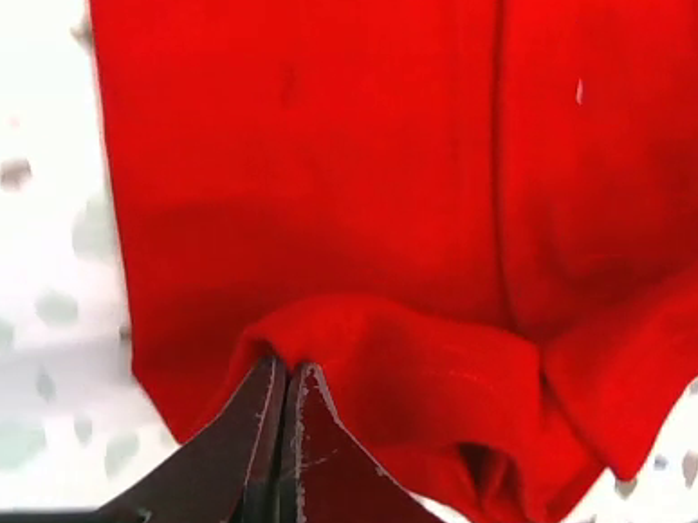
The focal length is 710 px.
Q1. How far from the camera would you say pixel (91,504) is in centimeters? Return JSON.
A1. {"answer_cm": 19.9}

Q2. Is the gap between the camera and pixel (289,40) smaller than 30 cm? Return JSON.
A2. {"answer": true}

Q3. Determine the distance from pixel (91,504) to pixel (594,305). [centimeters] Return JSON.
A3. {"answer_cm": 17.5}

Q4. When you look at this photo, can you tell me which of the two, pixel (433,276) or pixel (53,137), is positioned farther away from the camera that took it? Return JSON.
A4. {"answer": "pixel (433,276)"}

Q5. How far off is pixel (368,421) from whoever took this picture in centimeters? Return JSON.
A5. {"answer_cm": 18.0}

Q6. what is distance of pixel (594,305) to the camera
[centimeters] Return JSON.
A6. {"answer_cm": 24.6}

